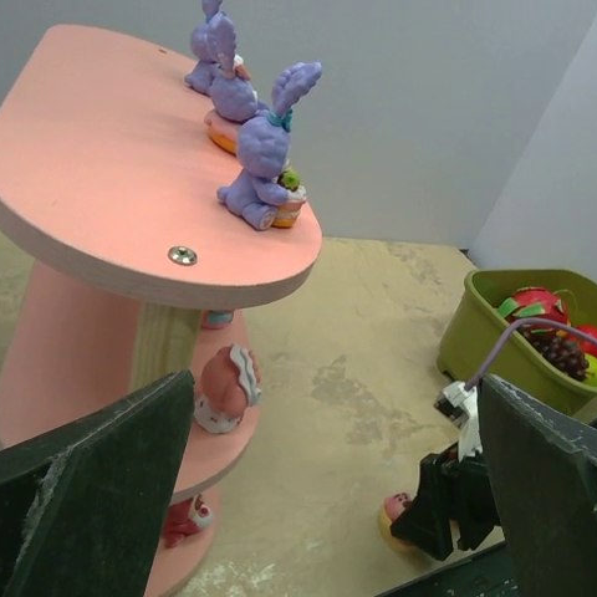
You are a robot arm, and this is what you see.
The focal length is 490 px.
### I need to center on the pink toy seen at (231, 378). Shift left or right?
Left

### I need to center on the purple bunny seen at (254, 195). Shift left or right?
Left

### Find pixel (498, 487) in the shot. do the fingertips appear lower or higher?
Higher

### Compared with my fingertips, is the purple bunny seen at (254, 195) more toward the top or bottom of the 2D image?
Top

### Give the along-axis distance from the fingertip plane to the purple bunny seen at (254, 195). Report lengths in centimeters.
About 14.4 centimeters

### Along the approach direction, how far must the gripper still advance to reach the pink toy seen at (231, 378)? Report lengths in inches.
About 4.0 inches

